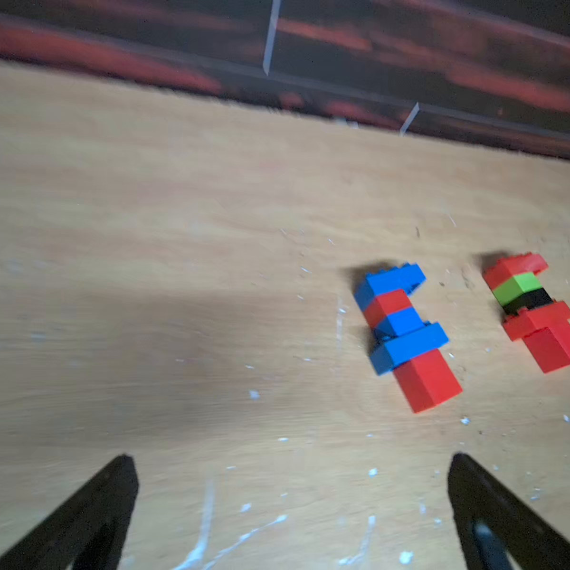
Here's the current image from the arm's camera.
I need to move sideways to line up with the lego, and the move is 10.5 cm right.
